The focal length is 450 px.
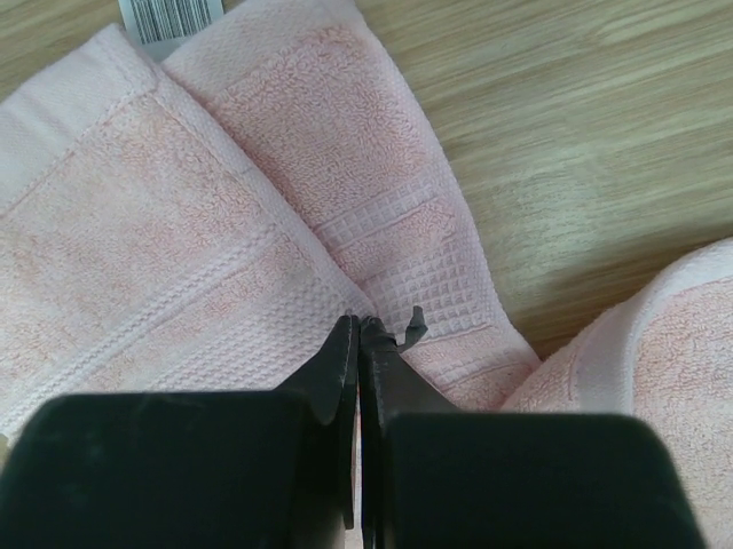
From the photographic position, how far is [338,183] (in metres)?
0.134

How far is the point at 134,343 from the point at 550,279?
14.0 cm

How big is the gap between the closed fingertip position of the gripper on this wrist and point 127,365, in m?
0.083

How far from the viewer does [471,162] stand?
0.426ft

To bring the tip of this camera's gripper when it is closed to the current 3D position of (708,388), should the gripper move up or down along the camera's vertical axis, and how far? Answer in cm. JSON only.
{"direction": "down", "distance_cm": 1.9}

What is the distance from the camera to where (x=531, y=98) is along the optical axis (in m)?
0.122

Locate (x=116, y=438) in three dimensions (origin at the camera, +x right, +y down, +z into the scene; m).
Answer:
(-0.018, 0.012, 0.032)

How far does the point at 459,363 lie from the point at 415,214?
51 mm

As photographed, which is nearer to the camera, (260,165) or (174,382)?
(260,165)

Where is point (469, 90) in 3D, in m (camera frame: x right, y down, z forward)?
(0.028, -0.051, 0.123)

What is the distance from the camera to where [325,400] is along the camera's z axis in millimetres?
79

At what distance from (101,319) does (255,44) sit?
0.338 ft

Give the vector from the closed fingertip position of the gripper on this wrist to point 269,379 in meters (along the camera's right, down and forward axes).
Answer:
(-0.031, 0.018, 0.005)

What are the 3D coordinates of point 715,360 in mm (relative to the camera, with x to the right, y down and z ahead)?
(111, 28, 142)

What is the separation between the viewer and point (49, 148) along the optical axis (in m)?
0.132

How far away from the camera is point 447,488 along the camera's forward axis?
0.030 metres

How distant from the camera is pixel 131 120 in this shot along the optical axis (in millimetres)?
128

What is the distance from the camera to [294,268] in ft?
0.462

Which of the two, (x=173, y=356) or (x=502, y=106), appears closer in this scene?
(x=502, y=106)

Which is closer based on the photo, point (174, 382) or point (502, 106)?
point (502, 106)

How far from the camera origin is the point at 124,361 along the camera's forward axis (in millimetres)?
155

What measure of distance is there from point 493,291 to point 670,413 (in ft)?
0.248

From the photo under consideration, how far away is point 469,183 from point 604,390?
7.0 cm

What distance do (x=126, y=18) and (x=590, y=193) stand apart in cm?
14.1

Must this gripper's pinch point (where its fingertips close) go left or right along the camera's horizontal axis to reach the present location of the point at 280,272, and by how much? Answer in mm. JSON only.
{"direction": "left", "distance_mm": 25}
